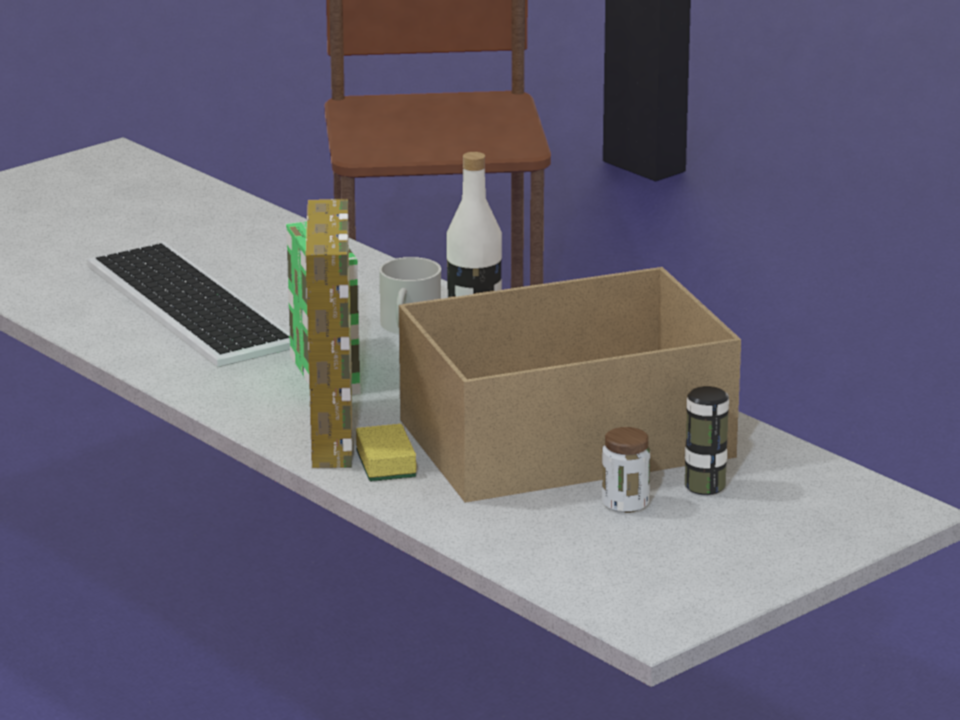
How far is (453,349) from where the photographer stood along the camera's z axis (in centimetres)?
401.0

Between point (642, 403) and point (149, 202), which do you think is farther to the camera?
point (149, 202)

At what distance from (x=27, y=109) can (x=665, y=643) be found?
4.430 meters

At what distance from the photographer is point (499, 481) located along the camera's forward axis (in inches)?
150.18

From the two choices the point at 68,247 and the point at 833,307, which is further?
the point at 833,307

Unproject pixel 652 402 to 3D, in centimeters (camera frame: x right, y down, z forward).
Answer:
(22.2, 5.5, 384.8)

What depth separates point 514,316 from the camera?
4023mm

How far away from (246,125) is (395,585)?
95.70 inches

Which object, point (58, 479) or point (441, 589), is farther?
point (58, 479)

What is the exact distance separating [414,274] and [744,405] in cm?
175.7

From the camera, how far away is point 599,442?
3.844m

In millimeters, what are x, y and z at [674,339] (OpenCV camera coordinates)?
(264, -28, 4059)

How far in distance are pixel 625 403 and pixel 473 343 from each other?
27.9 cm

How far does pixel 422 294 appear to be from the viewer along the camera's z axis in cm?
426.9

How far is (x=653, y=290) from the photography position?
13.393 feet

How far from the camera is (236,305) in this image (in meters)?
4.347

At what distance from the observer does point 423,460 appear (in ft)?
12.863
